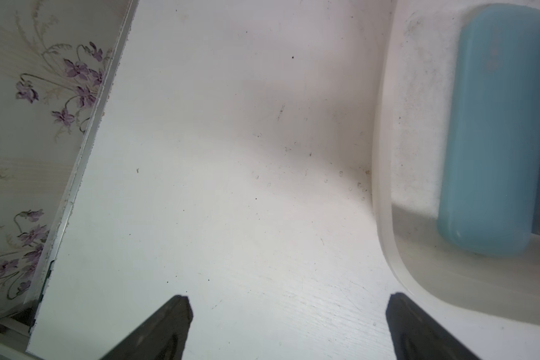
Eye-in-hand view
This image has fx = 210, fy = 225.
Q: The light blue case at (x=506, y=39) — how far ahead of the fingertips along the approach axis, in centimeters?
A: 17.4 centimeters.
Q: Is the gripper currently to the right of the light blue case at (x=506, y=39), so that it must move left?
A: No.
